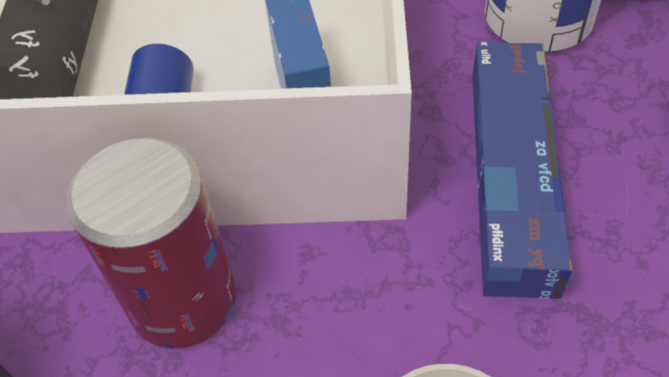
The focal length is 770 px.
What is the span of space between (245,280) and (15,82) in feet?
0.710

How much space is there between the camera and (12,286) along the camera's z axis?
1.601ft

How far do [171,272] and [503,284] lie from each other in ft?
0.634

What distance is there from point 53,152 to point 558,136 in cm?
33.2

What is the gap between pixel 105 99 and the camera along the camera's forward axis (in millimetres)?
414

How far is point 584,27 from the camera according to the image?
0.570m

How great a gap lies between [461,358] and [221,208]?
17.4cm

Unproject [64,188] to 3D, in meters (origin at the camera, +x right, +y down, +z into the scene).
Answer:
(-0.165, 0.000, 0.473)

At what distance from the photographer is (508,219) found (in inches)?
17.93

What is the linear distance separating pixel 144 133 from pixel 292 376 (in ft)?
0.530

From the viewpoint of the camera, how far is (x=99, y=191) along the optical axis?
375mm

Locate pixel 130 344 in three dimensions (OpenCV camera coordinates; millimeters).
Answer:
(-121, 93, 460)

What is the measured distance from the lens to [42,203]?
1.594ft

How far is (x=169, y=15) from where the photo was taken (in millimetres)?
626

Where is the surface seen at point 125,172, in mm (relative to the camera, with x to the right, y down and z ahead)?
(-103, -8, 381)

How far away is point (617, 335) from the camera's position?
44.7 cm

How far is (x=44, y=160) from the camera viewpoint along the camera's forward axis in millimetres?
450

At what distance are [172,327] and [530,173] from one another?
0.762 feet
